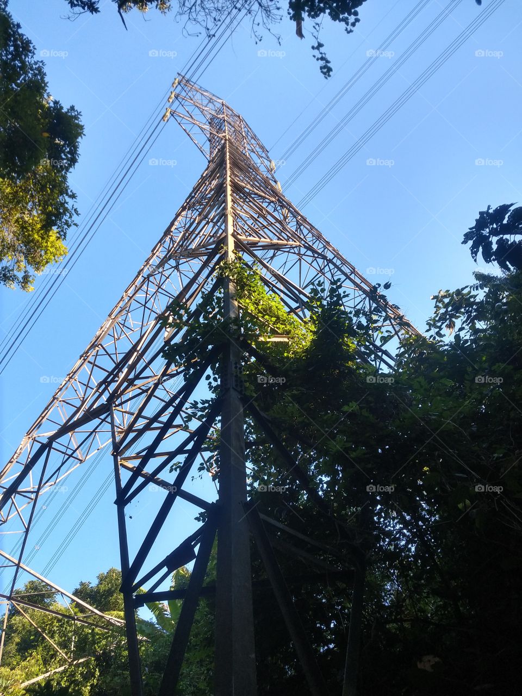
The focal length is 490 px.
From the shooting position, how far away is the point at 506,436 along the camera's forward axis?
5.07m

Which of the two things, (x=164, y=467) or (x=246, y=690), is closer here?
(x=246, y=690)

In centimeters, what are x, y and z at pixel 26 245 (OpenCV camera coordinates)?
(-398, -174, 840)

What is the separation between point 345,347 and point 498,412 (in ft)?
5.92

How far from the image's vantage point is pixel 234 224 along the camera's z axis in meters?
8.77

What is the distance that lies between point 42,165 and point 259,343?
5329mm

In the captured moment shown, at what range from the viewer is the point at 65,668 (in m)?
16.1

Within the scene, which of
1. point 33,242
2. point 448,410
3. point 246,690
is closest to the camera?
point 246,690

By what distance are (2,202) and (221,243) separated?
12.2ft

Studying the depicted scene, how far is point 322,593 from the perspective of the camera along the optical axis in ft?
18.0

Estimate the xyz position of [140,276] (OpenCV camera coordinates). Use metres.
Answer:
(-2.35, -1.40, 9.64)

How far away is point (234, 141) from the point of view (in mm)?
15148

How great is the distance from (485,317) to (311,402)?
2.79 meters

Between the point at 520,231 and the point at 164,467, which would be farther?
the point at 520,231

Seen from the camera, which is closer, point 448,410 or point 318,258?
point 448,410

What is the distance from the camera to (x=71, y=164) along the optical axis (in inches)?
324

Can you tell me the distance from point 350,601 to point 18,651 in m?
23.9

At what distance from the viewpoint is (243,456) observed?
4.40m

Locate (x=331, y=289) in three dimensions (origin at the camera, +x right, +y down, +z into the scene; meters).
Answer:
(0.92, -0.77, 6.47)

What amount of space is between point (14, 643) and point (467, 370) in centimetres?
2565

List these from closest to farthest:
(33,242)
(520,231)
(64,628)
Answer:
1. (520,231)
2. (33,242)
3. (64,628)

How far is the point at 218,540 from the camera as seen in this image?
13.2ft

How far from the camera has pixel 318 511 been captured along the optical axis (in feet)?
18.2
